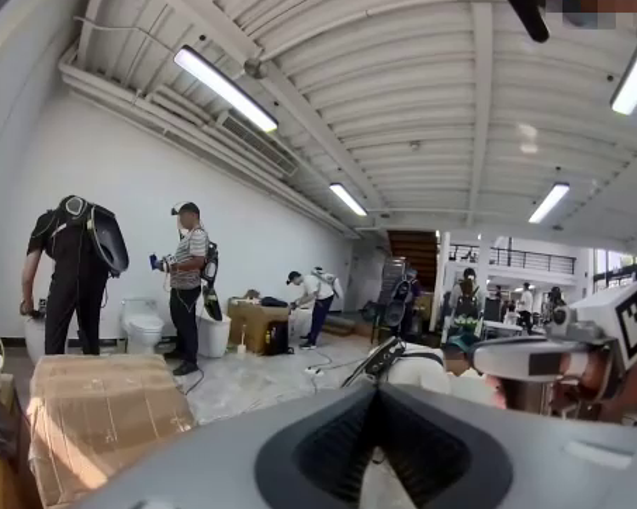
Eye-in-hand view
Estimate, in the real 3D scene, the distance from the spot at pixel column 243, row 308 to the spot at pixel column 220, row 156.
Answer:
2.04m
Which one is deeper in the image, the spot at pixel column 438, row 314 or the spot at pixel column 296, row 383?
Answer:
the spot at pixel column 438, row 314
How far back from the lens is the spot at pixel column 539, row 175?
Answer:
1.71m
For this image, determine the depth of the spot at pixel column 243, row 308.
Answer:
2.96m
